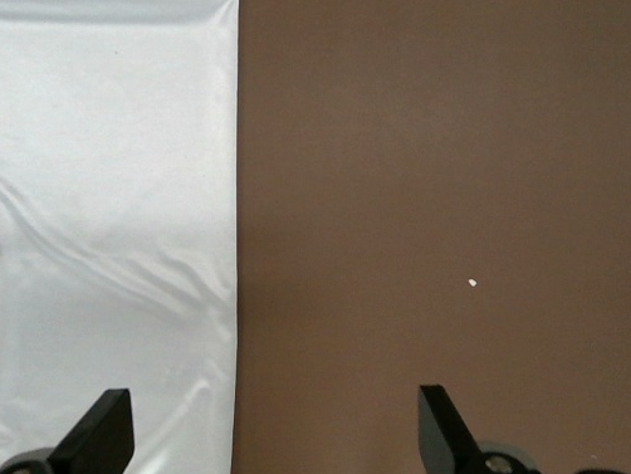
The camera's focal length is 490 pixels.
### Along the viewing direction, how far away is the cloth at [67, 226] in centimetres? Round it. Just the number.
60

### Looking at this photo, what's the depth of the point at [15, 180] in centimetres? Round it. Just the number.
59

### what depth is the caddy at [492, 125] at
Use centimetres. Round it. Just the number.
caddy not found

